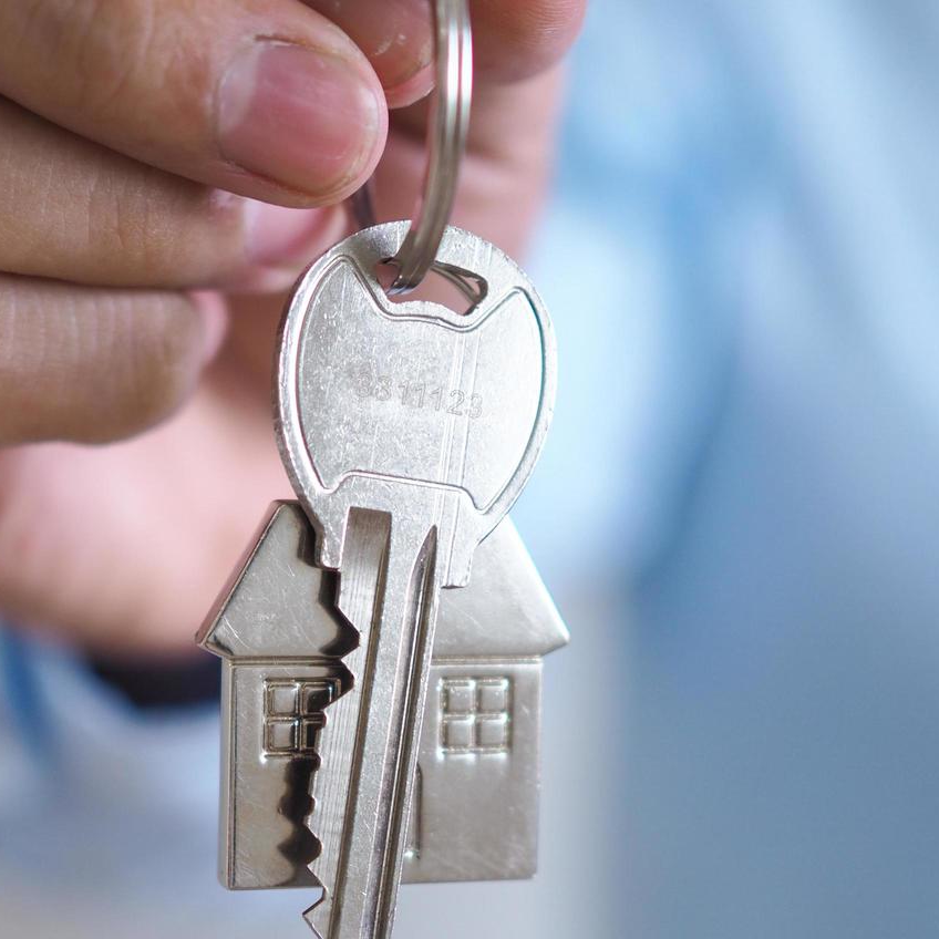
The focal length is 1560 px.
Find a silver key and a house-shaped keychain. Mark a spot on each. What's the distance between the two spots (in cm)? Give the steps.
Silver key: at (401, 516), depth ≈ 11.6 cm
House-shaped keychain: at (456, 723), depth ≈ 12.4 cm
Difference in the image plane ≈ 1.7 cm
Depth difference = 12.4 - 11.6 = 0.8 cm
Distance = √(difference in the image plane² + depth difference²) = √(1.7² + 0.8²) = 1.9 cm
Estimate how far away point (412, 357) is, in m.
0.115
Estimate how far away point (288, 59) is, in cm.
10.9
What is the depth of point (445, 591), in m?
0.121
